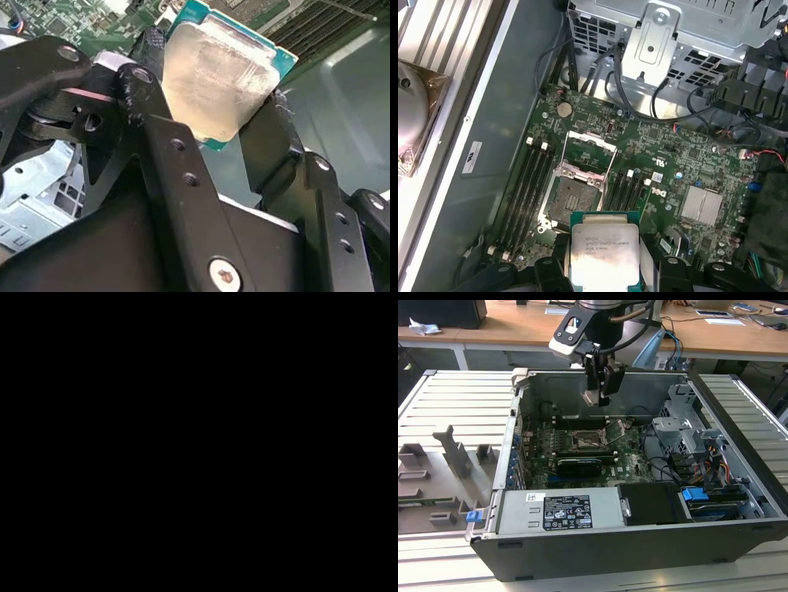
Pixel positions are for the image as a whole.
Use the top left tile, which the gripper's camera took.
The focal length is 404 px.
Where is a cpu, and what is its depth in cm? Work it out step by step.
Position in the image: (216, 81)
Edges: (165, 49), (260, 105)
Size in the image = √((260 − 165)² + (105 − 49)²) = 110 px
Physical size ≈ 4.1 cm
Depth = focal length × physical size ÷ size in the image = 404 × 4.1 ÷ 110 = 15.1 cm
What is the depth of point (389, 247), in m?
0.099
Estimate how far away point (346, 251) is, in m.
0.085
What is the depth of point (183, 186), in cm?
7.5
